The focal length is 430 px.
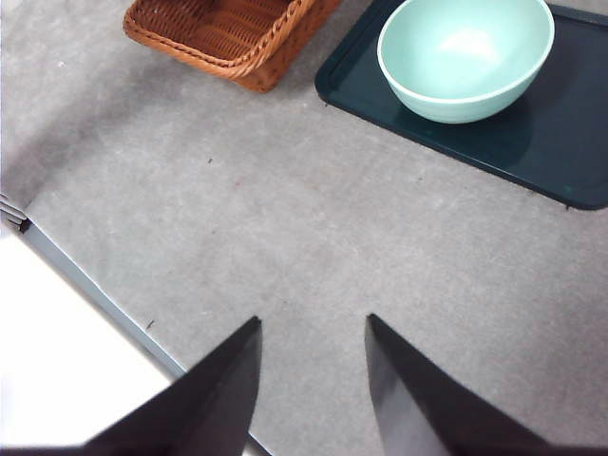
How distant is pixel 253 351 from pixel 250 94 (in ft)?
1.202

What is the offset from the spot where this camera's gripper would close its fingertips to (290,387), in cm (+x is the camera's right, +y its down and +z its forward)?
(-1.6, 8.3, 17.9)

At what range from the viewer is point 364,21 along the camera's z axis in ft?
1.385

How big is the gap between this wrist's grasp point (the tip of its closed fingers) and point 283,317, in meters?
0.205

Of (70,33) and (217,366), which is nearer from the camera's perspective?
(217,366)

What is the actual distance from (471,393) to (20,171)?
0.548 metres

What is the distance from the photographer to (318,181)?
1.194ft

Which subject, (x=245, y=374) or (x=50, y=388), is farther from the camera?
(x=50, y=388)

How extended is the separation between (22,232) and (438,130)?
427 mm

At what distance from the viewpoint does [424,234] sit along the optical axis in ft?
1.047

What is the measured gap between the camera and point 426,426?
0.243ft

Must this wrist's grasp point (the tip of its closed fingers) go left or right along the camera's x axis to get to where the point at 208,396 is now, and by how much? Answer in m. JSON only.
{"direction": "left", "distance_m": 0.020}

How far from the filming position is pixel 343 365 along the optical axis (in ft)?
0.976

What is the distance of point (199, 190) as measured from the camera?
15.69 inches

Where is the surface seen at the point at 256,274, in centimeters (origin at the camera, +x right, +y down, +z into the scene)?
(-4.4, 3.8, 34.5)

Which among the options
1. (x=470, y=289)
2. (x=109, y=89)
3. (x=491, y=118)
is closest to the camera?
(x=470, y=289)

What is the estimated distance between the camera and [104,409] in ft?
1.102

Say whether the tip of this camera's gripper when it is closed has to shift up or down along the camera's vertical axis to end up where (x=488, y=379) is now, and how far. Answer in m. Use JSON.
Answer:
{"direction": "down", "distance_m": 0.066}

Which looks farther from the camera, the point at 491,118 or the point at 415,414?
the point at 491,118

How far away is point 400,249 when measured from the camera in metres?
0.319

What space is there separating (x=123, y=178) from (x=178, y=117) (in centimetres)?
8.4

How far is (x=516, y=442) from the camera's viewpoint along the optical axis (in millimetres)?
66

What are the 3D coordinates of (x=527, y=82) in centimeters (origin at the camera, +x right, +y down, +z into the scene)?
(14.6, -9.8, 29.1)

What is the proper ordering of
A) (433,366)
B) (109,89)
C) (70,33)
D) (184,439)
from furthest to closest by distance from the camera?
1. (70,33)
2. (109,89)
3. (433,366)
4. (184,439)

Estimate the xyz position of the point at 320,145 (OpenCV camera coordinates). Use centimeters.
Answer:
(0.8, -7.2, 38.0)

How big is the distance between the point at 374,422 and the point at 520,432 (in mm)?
229

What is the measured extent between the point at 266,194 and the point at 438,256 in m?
0.155
